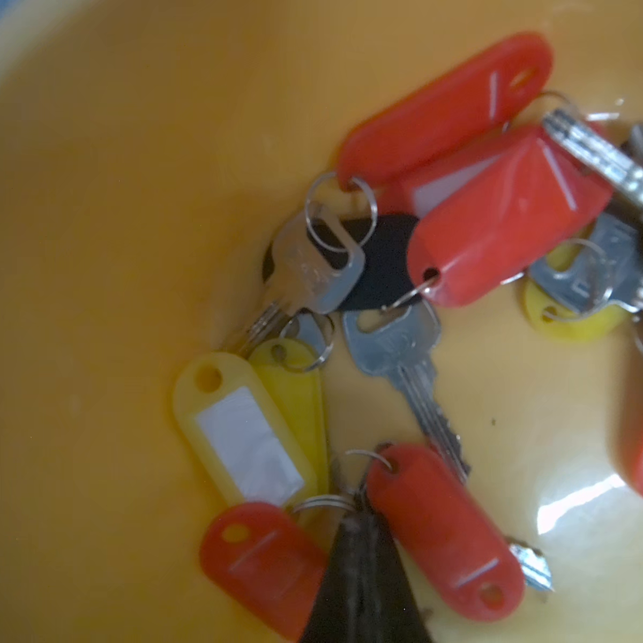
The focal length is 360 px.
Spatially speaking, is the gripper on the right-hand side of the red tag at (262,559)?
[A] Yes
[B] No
[A] Yes
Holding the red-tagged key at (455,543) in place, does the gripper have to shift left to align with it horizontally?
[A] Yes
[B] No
[B] No
